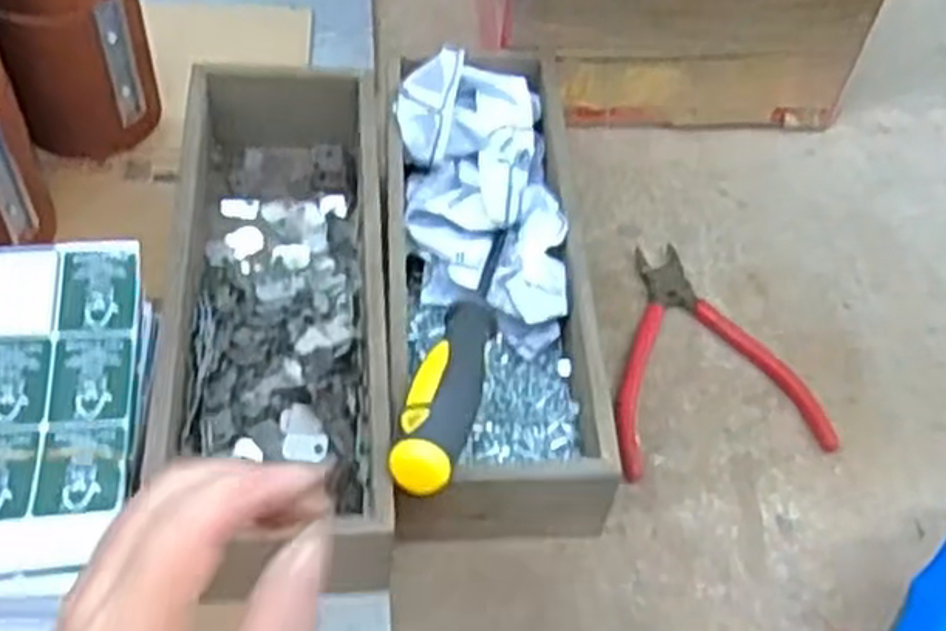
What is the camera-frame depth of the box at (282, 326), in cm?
52.1
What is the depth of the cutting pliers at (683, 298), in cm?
56.2
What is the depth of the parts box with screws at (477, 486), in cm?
53.5
